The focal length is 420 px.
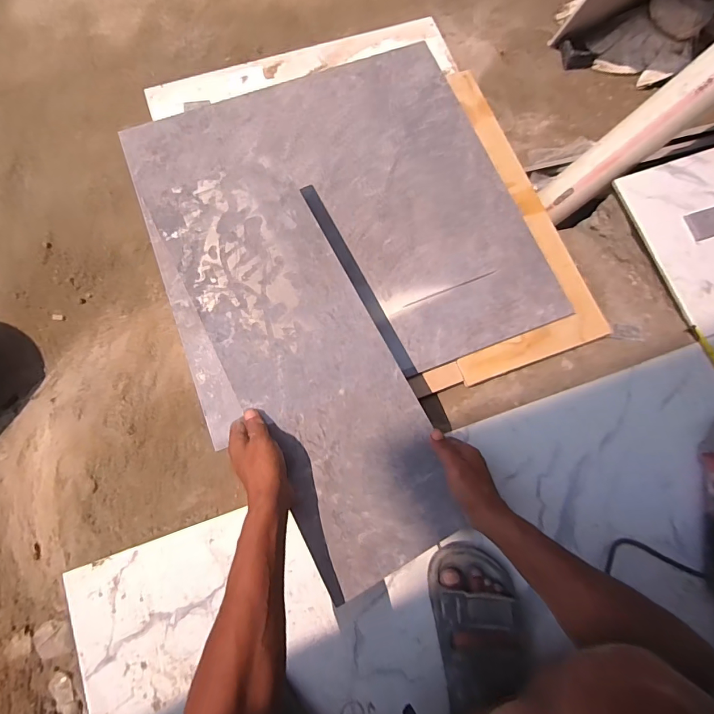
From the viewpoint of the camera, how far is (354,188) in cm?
73.0

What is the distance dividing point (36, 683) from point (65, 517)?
0.236 metres

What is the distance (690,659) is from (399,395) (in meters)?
0.370

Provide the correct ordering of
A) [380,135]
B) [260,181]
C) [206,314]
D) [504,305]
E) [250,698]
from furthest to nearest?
1. [380,135]
2. [504,305]
3. [260,181]
4. [206,314]
5. [250,698]

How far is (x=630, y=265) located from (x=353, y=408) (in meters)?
0.604

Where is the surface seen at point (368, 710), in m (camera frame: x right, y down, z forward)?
(0.014, 0.461, 0.546)

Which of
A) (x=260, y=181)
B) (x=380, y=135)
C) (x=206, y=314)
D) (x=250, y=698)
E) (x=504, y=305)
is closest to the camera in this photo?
(x=250, y=698)

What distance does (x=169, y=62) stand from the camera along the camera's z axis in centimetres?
107.2

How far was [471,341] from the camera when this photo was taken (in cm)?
66.6

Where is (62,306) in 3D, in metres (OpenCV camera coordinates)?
(-0.642, -0.111, 0.914)

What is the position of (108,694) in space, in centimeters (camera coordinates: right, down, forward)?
(-32.3, 44.0, 54.5)

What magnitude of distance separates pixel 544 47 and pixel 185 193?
1.056 metres

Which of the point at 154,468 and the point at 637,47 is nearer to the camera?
the point at 154,468

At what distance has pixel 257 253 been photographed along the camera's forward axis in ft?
1.933

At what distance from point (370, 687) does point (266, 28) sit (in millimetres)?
1459

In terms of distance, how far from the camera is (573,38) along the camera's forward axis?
1.057 meters

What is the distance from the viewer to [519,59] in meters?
1.073

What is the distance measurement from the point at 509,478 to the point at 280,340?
15.19 inches

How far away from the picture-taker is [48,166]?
984 mm

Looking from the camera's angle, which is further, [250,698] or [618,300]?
[618,300]

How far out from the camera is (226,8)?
1139mm

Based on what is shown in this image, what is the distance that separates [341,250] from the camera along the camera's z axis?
69.8 centimetres

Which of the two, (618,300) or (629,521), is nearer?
(629,521)
